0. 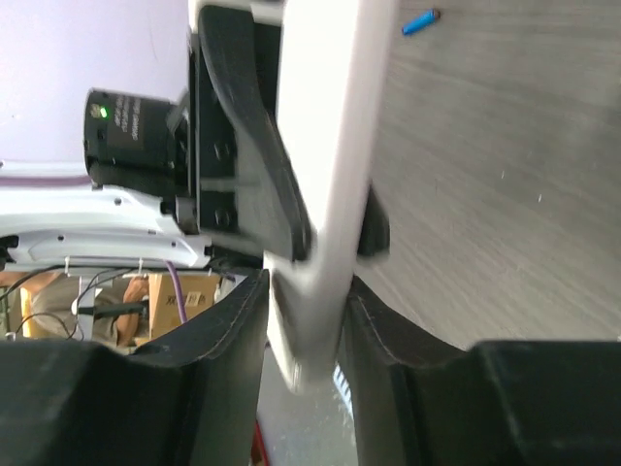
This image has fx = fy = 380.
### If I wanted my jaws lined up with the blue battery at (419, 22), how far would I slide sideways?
0.102 meters right, approximately.

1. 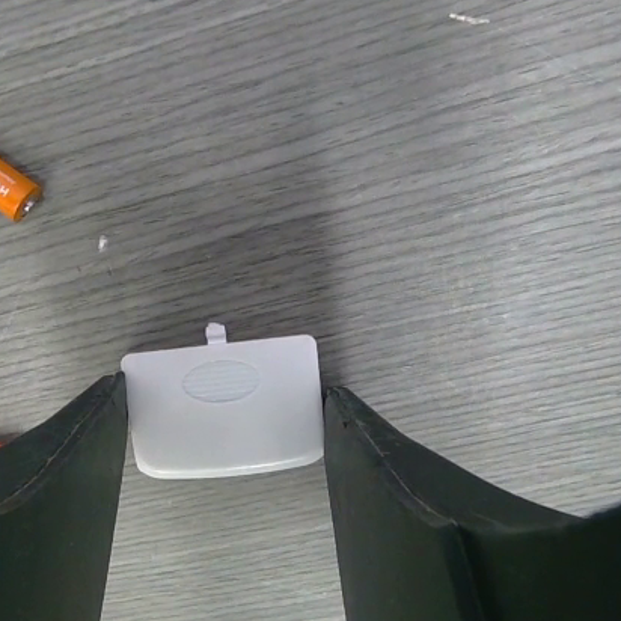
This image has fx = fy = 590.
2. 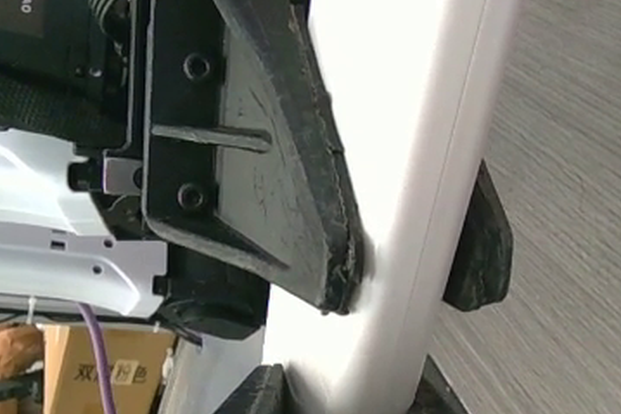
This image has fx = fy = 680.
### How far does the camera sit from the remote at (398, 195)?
I'd say 0.098 meters.

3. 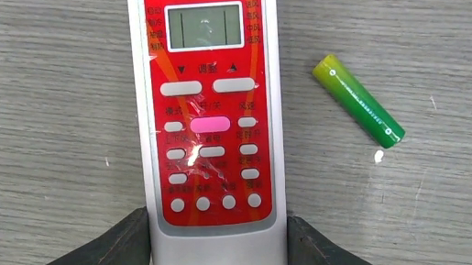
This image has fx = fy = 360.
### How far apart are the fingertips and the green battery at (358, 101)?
About 0.073 meters straight-line.

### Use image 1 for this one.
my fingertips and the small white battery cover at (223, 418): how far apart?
Around 0.006 meters to the small white battery cover at (223, 418).

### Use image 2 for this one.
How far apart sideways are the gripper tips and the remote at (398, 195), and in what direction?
Maybe 0.009 meters right.

